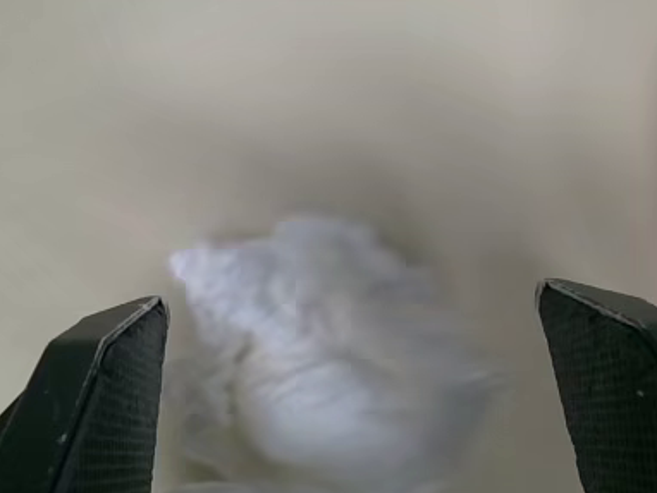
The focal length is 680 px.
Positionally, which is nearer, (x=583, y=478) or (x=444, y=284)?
(x=583, y=478)

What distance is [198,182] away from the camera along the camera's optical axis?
0.451 ft

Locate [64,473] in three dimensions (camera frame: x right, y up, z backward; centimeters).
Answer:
(-2.4, -2.1, -5.9)

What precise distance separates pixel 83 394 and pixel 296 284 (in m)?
0.063

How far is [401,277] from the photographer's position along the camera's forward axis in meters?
0.130

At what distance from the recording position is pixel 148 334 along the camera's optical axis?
0.304 feet

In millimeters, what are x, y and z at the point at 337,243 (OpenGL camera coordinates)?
(2, 1, -132)

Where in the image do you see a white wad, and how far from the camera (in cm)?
[320, 382], 11.2 cm

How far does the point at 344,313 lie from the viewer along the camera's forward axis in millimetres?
124

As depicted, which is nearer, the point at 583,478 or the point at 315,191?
the point at 583,478

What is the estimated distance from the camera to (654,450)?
0.071 meters

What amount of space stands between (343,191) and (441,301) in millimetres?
30

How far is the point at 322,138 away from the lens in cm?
14.4

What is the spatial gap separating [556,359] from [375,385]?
0.031 metres

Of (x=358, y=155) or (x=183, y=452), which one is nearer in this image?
(x=183, y=452)

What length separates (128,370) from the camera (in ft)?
0.257

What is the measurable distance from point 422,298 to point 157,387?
5.5cm

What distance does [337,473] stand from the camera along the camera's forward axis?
10.7 centimetres
